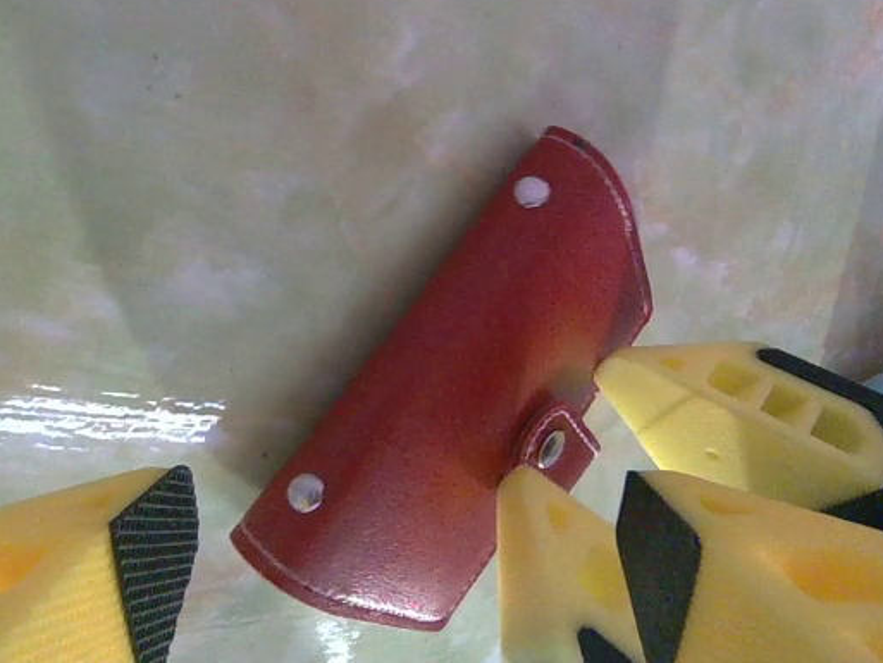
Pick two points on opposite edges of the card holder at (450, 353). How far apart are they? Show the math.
Actual size ~ 10.6 cm
Edge pixels: (324, 610), (632, 211)
Size in the image = sqrt((632 - 324)**2 + (610 - 211)**2) = 504 px
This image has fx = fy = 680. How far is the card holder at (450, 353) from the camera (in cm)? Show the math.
Depth = focal length * actual size / size in the image = 680 * 10.6 / 504 = 14.3 cm
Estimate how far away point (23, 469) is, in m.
0.109
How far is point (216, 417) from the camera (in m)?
0.127
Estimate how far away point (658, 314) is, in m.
0.206
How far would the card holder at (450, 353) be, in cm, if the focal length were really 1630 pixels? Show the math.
Depth = focal length * actual size / size in the image = 1630 * 10.6 / 504 = 34.3 cm
